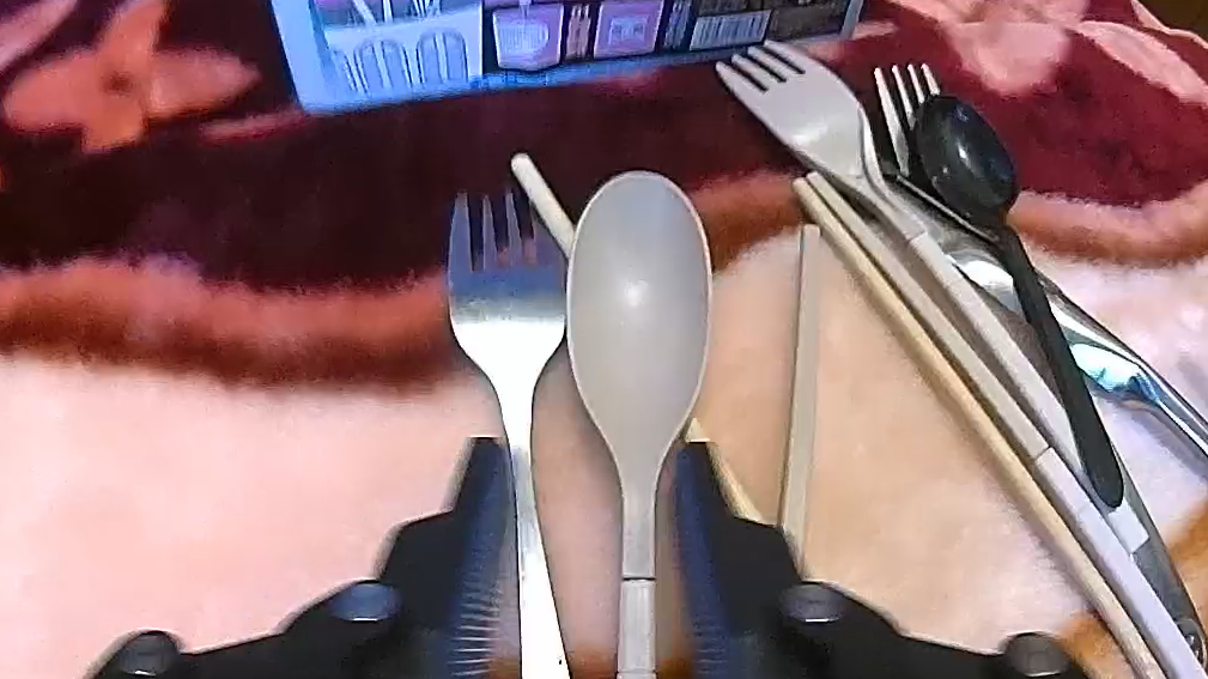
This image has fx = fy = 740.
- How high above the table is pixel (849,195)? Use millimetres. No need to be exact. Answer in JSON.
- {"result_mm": 0}
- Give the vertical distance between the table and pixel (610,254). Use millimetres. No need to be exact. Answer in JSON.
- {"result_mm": 16}
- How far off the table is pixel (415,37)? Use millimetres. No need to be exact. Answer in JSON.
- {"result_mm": 17}
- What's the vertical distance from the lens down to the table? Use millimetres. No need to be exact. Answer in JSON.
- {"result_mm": 129}
